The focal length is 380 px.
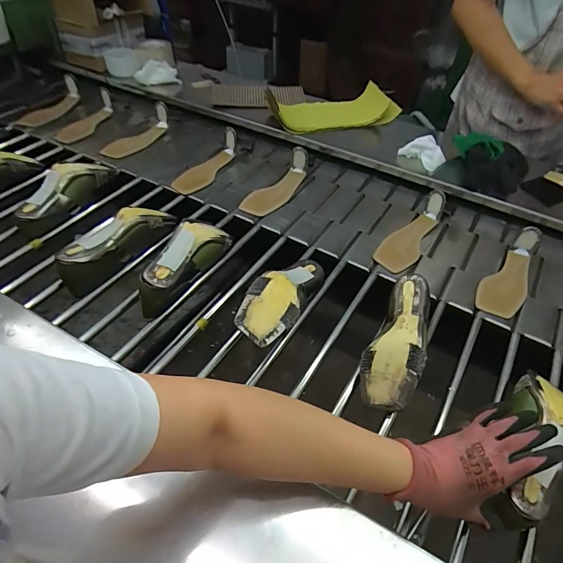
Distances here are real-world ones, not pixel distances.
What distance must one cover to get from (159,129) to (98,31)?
1.032 feet

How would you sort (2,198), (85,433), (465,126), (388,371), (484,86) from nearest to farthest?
(85,433) → (388,371) → (2,198) → (484,86) → (465,126)

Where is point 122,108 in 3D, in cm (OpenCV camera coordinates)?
(-42.6, -45.9, 109.8)

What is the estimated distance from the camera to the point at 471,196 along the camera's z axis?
84.0cm

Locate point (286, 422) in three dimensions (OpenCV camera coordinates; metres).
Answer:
(0.005, 0.132, 0.342)

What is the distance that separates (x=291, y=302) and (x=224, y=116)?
67.0 cm

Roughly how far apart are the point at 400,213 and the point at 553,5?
20.03 inches

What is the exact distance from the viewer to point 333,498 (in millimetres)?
399

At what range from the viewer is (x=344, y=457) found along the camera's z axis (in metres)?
0.351

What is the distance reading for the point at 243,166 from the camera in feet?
3.064

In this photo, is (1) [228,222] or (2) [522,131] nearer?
(1) [228,222]

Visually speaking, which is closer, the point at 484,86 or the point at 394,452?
the point at 394,452

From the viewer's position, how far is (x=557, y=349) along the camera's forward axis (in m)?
0.592

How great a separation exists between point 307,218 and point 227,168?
0.257 meters

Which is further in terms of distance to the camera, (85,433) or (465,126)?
(465,126)

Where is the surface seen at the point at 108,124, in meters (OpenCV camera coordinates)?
(-0.444, -0.398, 1.045)

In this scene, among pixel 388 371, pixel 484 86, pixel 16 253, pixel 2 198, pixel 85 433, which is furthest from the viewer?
pixel 484 86

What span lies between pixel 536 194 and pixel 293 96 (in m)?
0.719

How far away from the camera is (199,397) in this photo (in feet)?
1.042

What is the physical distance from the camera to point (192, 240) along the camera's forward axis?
648mm

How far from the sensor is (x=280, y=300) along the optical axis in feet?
1.794

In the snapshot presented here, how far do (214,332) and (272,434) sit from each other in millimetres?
519

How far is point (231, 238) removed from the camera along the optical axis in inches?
28.58
